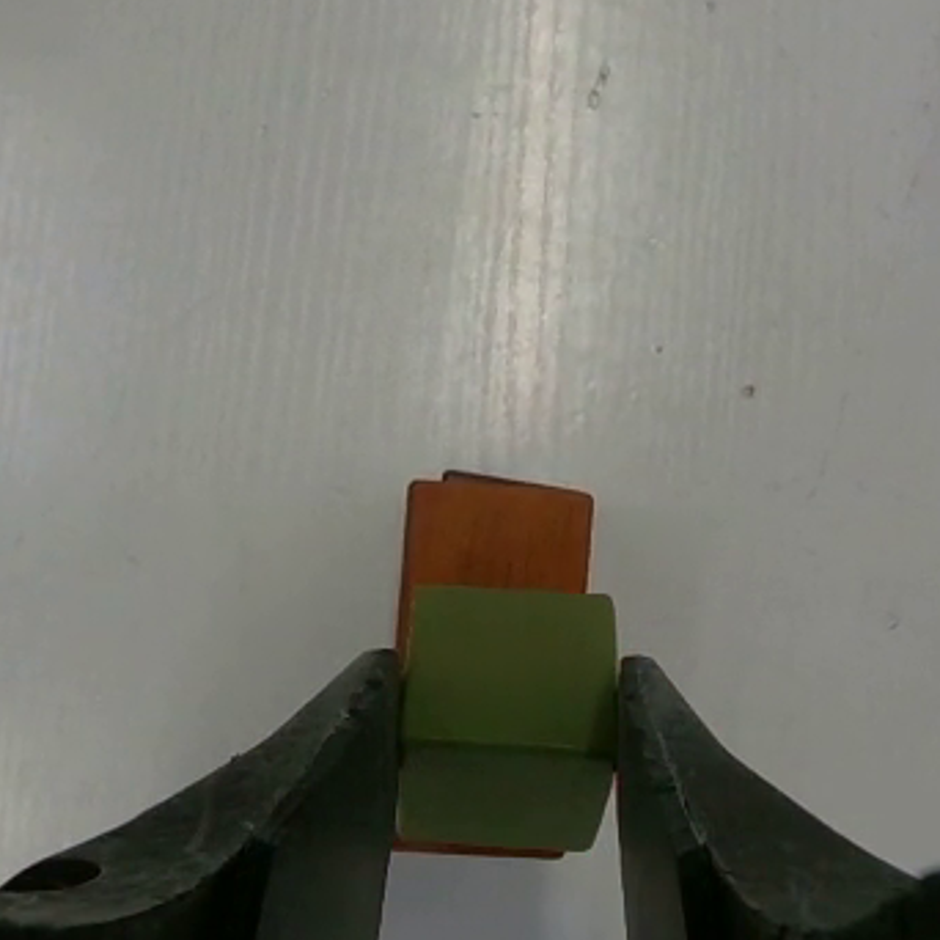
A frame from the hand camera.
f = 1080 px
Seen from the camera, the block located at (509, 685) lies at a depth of 0.149 metres.
